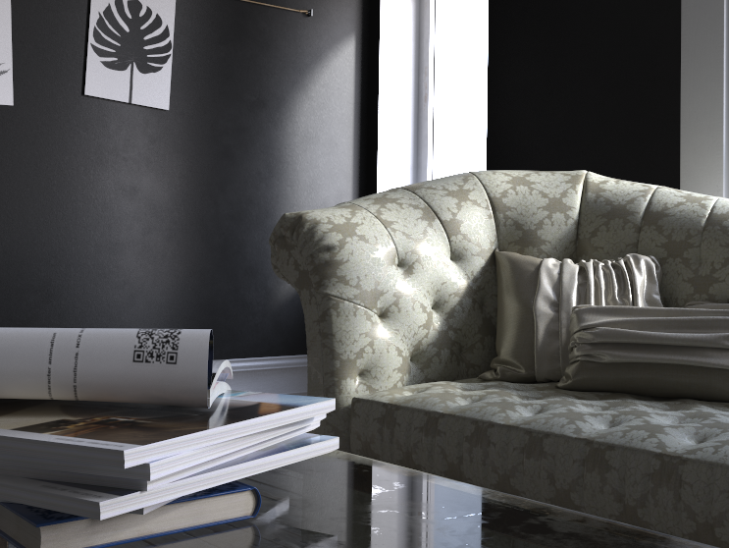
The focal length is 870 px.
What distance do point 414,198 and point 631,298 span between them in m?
0.75

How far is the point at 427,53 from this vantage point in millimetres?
4995

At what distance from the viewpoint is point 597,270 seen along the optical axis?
2.60 m

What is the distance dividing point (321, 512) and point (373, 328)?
183 centimetres

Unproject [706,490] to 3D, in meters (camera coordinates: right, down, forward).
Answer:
(0.63, 0.40, 1.57)

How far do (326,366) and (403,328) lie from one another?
0.89ft

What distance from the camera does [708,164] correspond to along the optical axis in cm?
317

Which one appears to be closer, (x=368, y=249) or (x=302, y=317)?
(x=368, y=249)

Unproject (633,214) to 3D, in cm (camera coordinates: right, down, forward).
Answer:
(87, -19, 278)

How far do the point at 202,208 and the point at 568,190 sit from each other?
79.7 inches

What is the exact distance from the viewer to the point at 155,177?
412 centimetres

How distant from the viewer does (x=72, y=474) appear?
573 millimetres

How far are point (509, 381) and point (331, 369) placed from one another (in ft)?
1.70

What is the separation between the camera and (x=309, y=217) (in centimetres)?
257

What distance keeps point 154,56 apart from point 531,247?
2189 mm

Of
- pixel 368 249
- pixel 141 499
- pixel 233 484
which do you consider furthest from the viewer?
pixel 368 249

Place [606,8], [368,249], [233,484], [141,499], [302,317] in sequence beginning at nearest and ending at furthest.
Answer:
[141,499] → [233,484] → [368,249] → [606,8] → [302,317]

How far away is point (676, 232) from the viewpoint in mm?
2666

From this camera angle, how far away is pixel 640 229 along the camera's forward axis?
9.04ft

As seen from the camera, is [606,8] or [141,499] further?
[606,8]

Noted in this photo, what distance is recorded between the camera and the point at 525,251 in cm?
283

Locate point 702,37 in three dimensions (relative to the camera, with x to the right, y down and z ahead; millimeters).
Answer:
(1274, -891, 3197)

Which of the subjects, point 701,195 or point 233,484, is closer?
point 233,484
